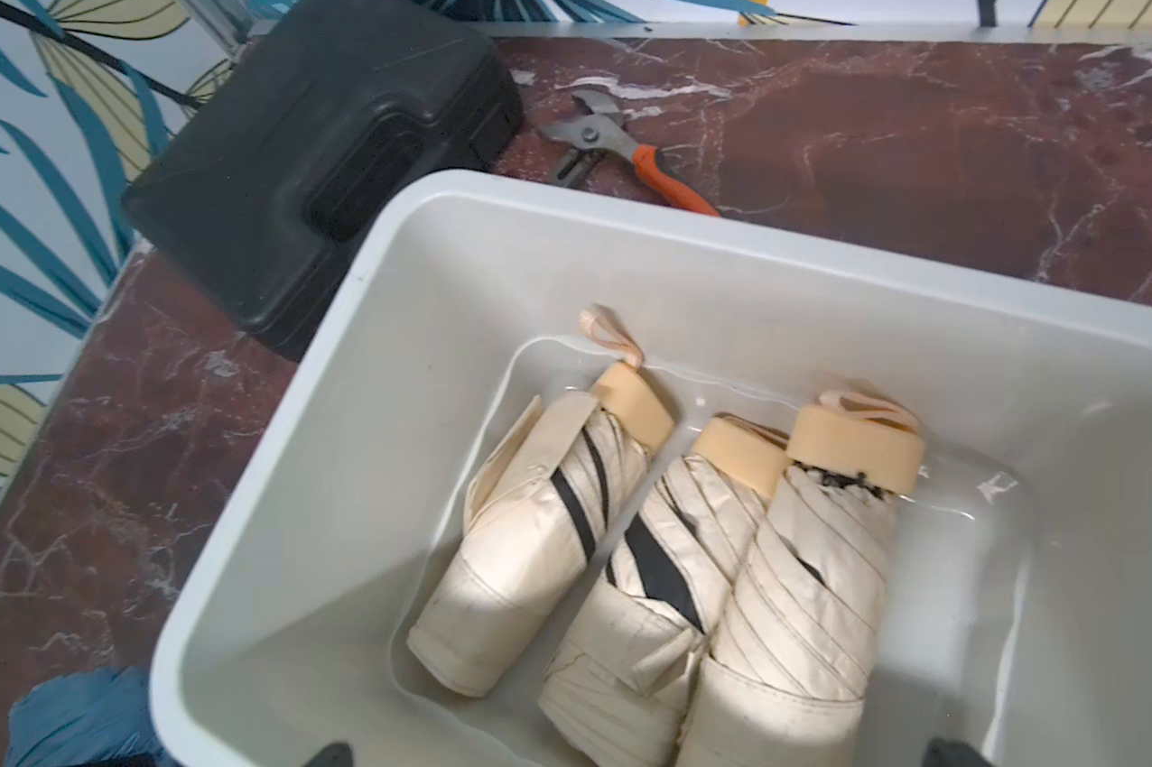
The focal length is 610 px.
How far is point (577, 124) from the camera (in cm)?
41.9
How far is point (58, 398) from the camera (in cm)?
46.9
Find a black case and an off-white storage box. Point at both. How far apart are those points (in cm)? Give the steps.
Black case: pixel (371, 94), depth ≈ 39.3 cm
Off-white storage box: pixel (1082, 527), depth ≈ 20.3 cm
Difference across the image ≈ 39.7 cm
Depth difference = 39.3 - 20.3 = 19.0 cm
Straight-line distance = √(difference across the image² + depth difference²) = √(39.7² + 19.0²) = 44.0 cm
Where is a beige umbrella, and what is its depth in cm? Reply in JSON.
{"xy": [617, 685], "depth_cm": 27.1}
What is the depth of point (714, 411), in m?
0.32
